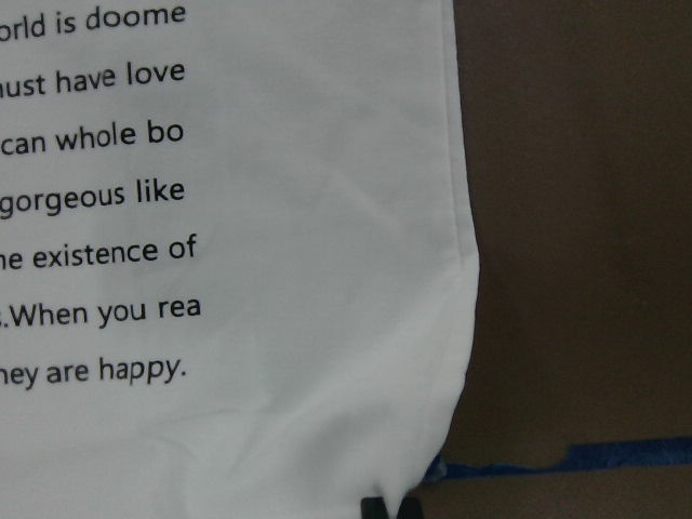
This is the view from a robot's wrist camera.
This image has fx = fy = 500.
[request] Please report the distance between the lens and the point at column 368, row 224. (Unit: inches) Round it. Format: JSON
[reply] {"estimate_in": 7}
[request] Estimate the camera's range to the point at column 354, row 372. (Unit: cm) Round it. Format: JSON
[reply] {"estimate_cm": 19}
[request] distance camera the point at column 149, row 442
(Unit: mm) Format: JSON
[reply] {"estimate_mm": 193}
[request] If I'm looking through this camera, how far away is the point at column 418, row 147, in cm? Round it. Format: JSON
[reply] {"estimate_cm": 19}
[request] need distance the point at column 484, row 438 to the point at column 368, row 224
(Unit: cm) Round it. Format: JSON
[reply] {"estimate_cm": 9}
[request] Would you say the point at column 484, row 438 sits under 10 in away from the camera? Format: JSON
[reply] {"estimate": true}
